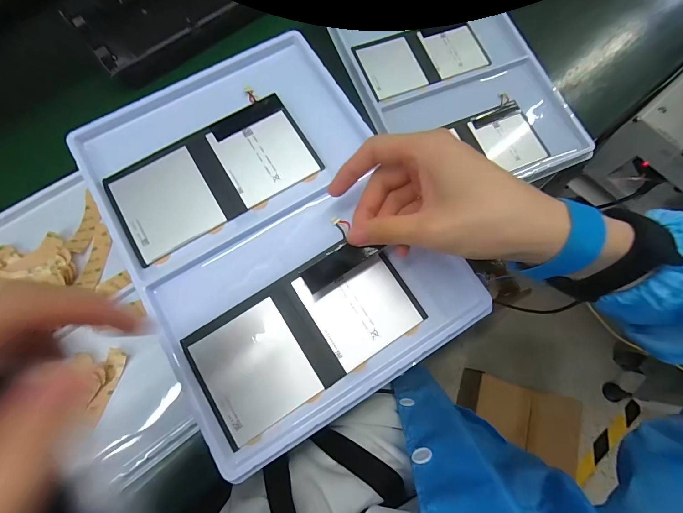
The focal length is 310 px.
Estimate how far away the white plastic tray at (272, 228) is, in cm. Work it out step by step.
Opposite edges: (148, 95), (356, 405)
True span ≈ 31.8 cm
Span in the image = √((356 − 148)² + (405 − 95)²) = 373 px
Depth = focal length × true span / span in the image = 310 × 31.8 / 373 = 26.4 cm
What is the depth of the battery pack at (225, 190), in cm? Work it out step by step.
Opposite edges: (121, 225), (299, 127)
True span ≈ 18.1 cm
Span in the image = √((299 − 121)² + (225 − 127)²) = 203 px
Depth = focal length × true span / span in the image = 310 × 18.1 / 203 = 27.6 cm
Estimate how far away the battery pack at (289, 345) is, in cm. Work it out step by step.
Opposite edges: (206, 397), (393, 268)
True span ≈ 17.8 cm
Span in the image = √((393 − 206)² + (397 − 268)²) = 227 px
Depth = focal length × true span / span in the image = 310 × 17.8 / 227 = 24.3 cm
